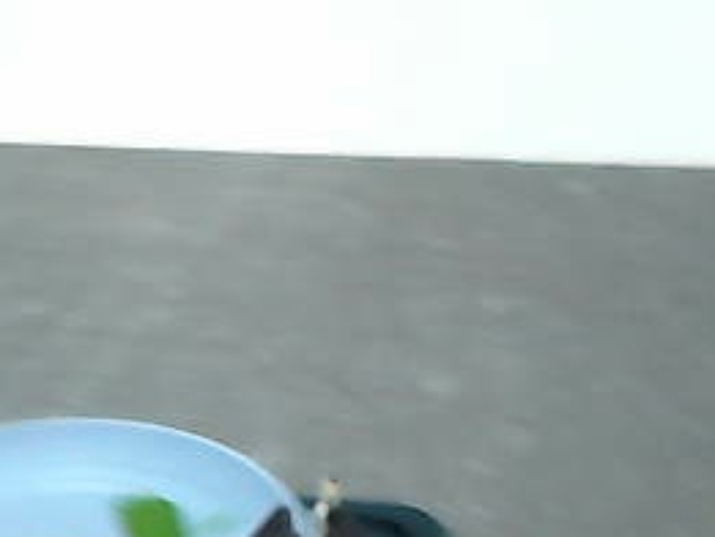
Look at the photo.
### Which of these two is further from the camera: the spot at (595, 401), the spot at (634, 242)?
spot at (634, 242)

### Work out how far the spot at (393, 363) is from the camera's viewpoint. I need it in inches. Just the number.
22.7

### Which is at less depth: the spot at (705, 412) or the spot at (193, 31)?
spot at (705, 412)

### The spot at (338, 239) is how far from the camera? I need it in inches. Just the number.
27.6

